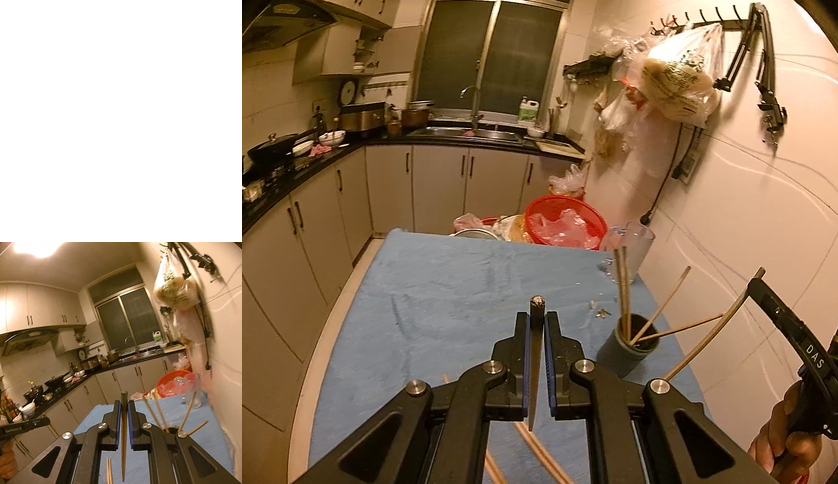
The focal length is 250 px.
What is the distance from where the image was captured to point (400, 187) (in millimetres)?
1414

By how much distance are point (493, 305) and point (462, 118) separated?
1791 mm

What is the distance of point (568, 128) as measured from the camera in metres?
1.69

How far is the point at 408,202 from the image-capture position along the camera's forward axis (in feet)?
4.87

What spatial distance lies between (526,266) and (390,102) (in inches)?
74.79

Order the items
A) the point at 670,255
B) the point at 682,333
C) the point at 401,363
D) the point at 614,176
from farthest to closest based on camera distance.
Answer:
the point at 614,176 > the point at 670,255 > the point at 682,333 > the point at 401,363

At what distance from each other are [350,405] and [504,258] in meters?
0.46

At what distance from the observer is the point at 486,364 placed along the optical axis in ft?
0.25

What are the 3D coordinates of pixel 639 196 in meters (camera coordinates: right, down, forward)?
(0.383, -0.177, 0.876)

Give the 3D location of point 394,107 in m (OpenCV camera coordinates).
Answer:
(-1.140, -1.091, 1.488)

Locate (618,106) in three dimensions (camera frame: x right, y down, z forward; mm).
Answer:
(336, -583, 896)

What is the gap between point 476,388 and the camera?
0.07 m

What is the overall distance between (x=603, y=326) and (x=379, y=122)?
5.402ft

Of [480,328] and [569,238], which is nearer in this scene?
[480,328]

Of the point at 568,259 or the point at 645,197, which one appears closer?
the point at 568,259

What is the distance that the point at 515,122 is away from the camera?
1.83 metres

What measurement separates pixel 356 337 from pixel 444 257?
0.28 metres

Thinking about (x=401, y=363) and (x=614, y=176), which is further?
(x=614, y=176)

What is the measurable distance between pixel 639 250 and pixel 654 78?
0.46 m

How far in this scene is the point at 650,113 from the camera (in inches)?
24.97

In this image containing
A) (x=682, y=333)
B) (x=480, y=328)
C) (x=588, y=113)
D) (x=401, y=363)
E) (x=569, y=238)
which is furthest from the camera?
(x=588, y=113)

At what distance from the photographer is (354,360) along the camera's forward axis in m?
0.27

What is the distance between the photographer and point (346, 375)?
249mm
